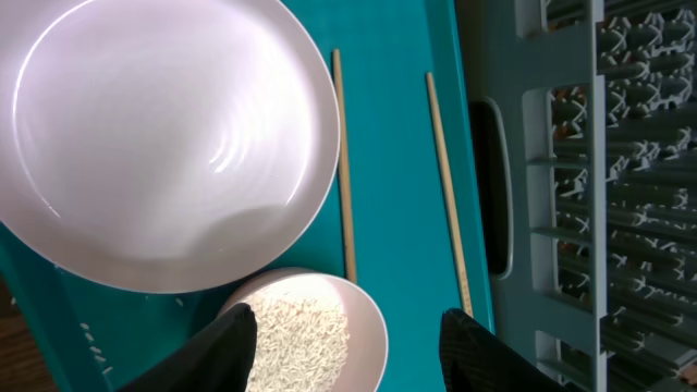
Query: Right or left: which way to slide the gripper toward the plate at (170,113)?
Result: Left.
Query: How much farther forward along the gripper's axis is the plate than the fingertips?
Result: About 5 inches.
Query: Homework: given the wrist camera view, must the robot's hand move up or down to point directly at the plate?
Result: Up.
